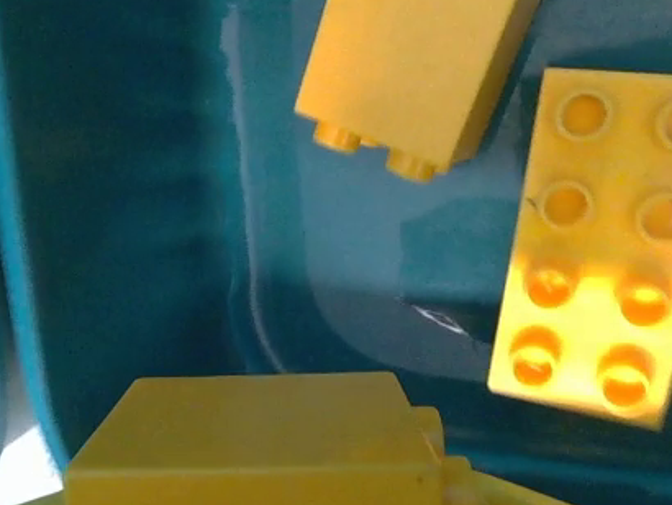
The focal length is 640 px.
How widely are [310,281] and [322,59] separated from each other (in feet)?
0.20

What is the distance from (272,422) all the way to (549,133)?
0.08m

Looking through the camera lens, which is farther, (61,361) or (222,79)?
(222,79)

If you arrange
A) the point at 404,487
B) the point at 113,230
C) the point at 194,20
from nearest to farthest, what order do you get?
the point at 404,487 < the point at 113,230 < the point at 194,20

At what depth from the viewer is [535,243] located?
0.414ft

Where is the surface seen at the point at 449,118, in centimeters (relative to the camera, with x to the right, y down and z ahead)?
(2.0, -2.3, 11.5)

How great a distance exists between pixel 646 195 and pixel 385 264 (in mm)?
59

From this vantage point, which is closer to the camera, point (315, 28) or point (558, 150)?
point (558, 150)

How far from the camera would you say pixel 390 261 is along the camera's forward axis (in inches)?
6.17

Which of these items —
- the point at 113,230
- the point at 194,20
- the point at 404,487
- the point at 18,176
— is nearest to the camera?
the point at 404,487

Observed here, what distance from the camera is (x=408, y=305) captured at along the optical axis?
0.516 ft

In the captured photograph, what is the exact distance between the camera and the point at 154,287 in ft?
0.48

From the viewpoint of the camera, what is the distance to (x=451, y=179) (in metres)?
0.15

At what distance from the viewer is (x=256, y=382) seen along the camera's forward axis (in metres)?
0.09

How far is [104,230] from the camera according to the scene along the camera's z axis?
131 millimetres

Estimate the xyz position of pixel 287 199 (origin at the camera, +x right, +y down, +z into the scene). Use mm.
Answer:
(-12, -13, 162)

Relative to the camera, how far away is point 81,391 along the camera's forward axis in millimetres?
125

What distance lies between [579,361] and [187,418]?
0.08 metres

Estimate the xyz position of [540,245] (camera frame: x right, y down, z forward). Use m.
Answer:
(0.038, -0.001, 0.126)

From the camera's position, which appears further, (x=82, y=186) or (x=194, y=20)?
(x=194, y=20)

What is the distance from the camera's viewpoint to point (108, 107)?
131mm

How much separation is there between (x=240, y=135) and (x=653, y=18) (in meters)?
0.09

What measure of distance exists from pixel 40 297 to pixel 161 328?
0.04 m
